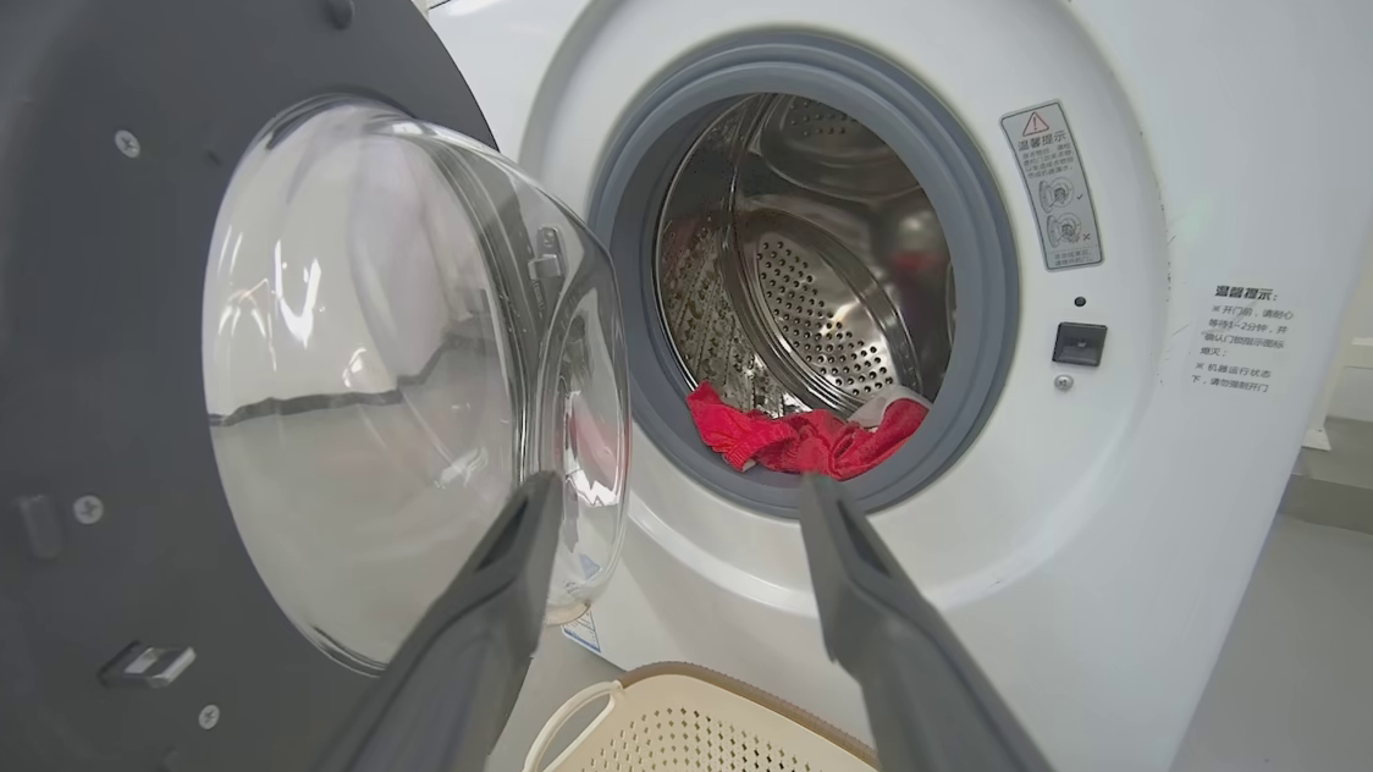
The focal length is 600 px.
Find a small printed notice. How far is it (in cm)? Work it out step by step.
Location: (1235, 360)
Edges: (1228, 394), (1256, 287)
Span in the image = √((1256 - 1228)² + (394 - 287)²) = 111 px
Physical span ≈ 4.9 cm
Distance = focal length × physical span / span in the image = 600 × 4.9 / 111 = 26.5 cm
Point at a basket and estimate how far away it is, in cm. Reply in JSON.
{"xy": [698, 757], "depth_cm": 59.6}
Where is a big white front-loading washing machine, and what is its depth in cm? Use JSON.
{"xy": [1073, 501], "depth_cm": 34.1}
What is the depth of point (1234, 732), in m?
0.596
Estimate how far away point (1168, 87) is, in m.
0.241
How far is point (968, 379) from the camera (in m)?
0.355
